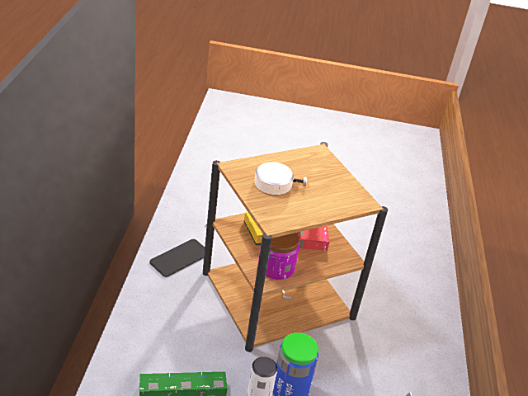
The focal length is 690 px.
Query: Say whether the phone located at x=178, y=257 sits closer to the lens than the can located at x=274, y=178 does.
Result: Nope.
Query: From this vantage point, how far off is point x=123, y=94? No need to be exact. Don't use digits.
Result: Two hundred fifty-one centimetres.
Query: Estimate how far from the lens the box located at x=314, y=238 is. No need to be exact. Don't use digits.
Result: One hundred sixty-six centimetres.
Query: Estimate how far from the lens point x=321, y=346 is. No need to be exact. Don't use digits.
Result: One hundred sixty-seven centimetres.
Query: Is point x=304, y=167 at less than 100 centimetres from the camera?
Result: Nope.
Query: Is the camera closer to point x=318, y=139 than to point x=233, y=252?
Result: Nope.
